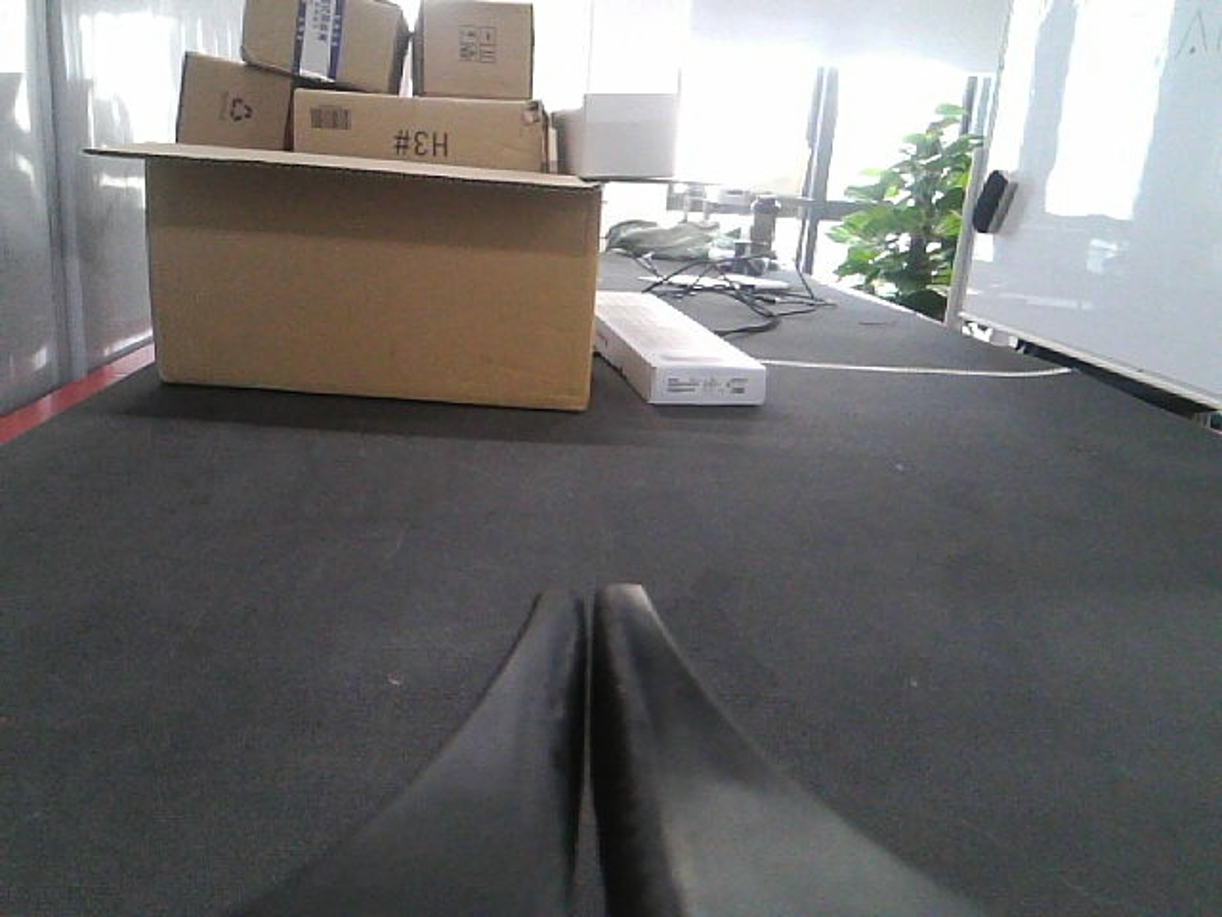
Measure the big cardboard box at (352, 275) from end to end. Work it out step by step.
True span: about 44.0 cm
Endpoints: (149, 261), (595, 293)
Apparent span = sqrt((595 - 149)^2 + (293 - 261)^2) = 447 px
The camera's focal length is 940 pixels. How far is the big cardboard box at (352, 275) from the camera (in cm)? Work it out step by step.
Depth = focal length * true span / apparent span = 940 * 44.0 / 447 = 92.5 cm
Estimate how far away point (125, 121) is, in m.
1.138
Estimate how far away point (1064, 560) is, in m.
0.698
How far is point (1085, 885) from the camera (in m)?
0.371
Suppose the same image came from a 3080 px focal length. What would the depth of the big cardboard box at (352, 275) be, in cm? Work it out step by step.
Depth = focal length * true span / apparent span = 3080 * 44.0 / 447 = 303.2 cm
